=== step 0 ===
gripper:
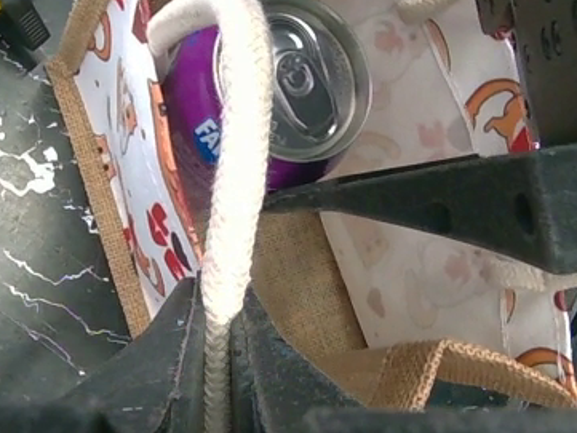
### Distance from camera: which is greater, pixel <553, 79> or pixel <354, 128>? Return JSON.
{"value": "pixel <354, 128>"}

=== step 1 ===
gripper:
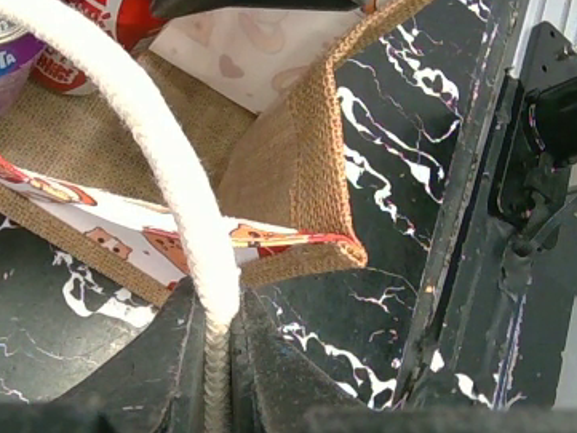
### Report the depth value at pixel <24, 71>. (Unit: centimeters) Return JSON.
{"value_cm": 24.1}

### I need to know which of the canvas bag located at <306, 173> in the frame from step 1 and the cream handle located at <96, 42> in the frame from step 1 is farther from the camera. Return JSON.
{"value": "canvas bag"}

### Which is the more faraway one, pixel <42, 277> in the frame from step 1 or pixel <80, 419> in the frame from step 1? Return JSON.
{"value": "pixel <42, 277> in the frame from step 1"}

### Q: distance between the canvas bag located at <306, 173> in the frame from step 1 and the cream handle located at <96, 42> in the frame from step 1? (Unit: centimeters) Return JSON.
{"value_cm": 13.4}

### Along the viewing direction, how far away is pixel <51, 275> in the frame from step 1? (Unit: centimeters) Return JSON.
{"value_cm": 30.1}

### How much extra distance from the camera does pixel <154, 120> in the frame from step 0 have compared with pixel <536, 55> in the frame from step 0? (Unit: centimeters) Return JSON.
{"value_cm": 5.1}

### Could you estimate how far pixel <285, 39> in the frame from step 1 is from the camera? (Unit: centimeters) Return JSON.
{"value_cm": 29.7}

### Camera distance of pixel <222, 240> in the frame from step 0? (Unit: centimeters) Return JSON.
{"value_cm": 11.6}

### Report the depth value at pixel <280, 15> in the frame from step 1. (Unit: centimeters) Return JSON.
{"value_cm": 29.1}

